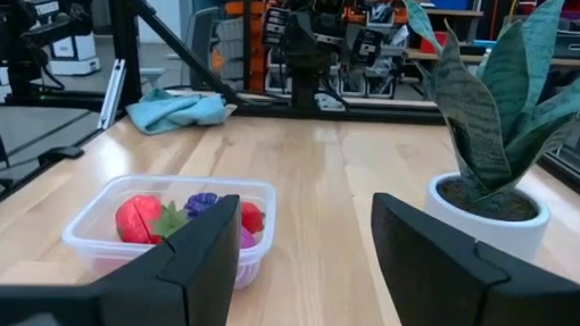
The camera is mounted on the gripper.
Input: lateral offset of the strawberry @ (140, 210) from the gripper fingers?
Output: Should be 13.1 cm left.
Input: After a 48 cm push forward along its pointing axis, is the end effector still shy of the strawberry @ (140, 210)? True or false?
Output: false
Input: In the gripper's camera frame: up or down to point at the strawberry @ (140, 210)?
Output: Down, in the camera frame.
